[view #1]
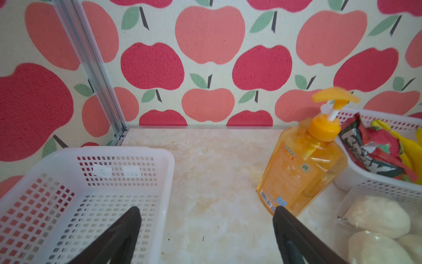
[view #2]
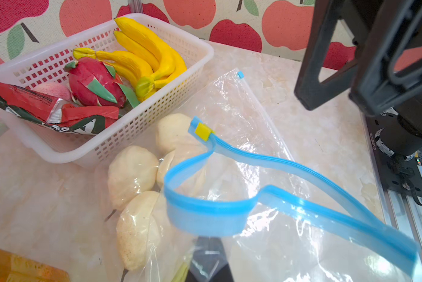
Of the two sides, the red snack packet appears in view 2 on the left.
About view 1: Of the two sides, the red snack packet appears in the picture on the right.
